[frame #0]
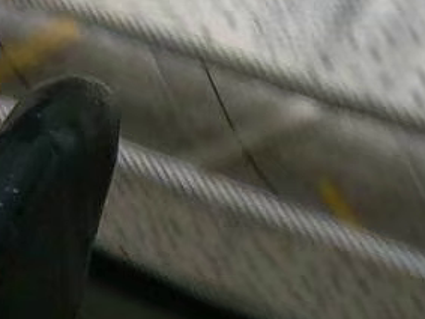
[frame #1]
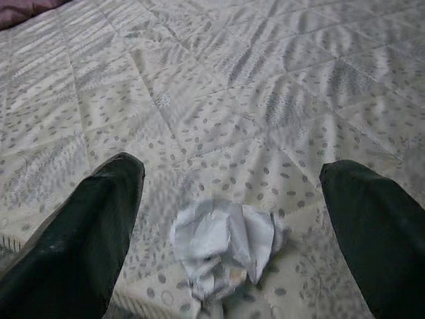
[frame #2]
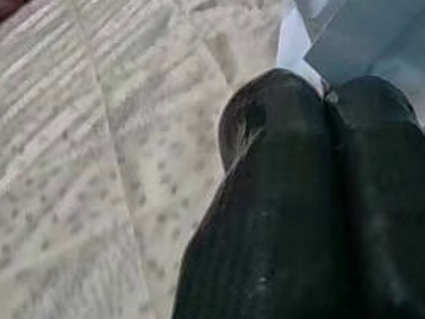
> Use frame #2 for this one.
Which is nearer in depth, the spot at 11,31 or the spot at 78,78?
the spot at 78,78
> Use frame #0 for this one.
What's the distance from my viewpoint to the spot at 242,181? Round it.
33 cm
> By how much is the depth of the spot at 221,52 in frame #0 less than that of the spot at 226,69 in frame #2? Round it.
18 cm
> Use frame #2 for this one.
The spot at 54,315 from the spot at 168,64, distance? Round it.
24 cm
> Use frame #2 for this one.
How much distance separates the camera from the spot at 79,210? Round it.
43 cm
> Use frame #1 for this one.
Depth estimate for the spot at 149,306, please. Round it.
19 cm
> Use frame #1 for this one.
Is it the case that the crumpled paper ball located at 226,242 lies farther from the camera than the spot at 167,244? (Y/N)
N
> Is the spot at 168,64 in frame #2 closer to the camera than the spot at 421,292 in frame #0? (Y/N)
N
